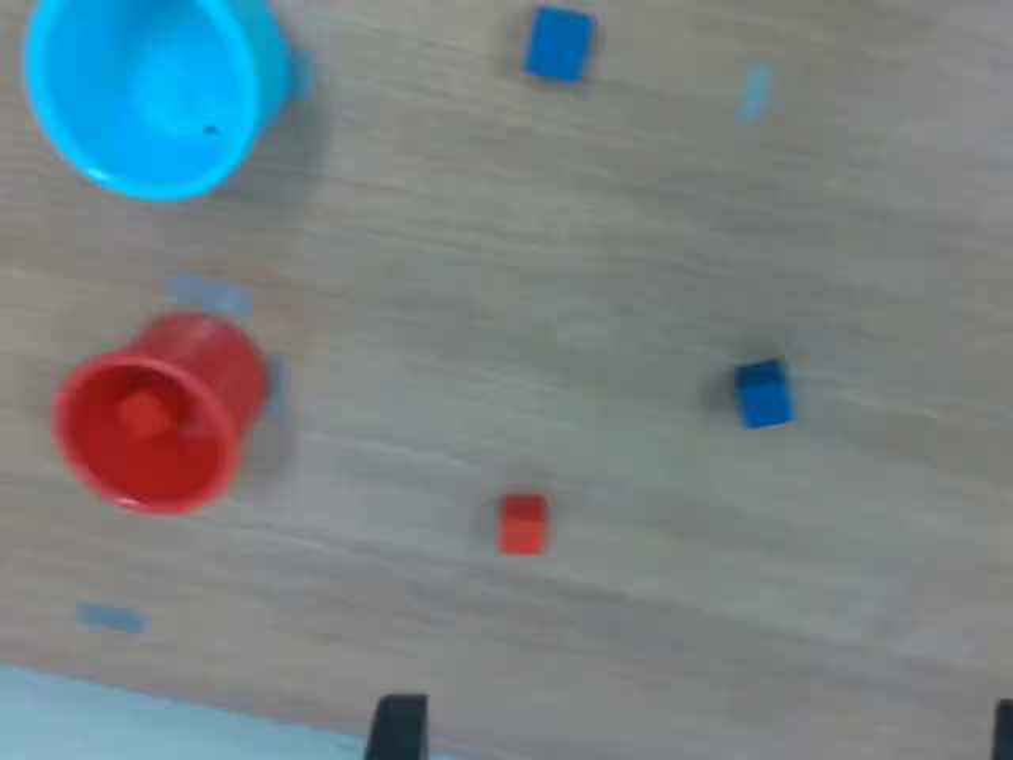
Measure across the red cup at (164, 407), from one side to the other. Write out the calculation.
Actual size ≈ 8.8 cm
Opposite edges: (127, 345), (216, 495)
Size in the image = √((216 - 127)² + (495 - 345)²) = 174 px
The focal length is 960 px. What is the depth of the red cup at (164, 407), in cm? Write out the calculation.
Distance from the camera = focal length × actual size / size in the image = 960 × 8.8 / 174 = 48.6 cm
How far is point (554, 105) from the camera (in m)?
0.47
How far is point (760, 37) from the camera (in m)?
0.44
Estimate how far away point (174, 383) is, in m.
0.55
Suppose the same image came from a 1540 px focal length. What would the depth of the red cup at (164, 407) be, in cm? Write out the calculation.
Distance from the camera = focal length × actual size / size in the image = 1540 × 8.8 / 174 = 77.9 cm
